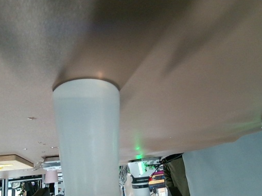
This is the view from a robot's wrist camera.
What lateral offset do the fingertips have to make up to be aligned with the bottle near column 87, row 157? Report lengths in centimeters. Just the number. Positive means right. -1.9
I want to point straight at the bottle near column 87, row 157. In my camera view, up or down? up
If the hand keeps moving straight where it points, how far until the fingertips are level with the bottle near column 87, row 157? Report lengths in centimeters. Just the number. 0.8
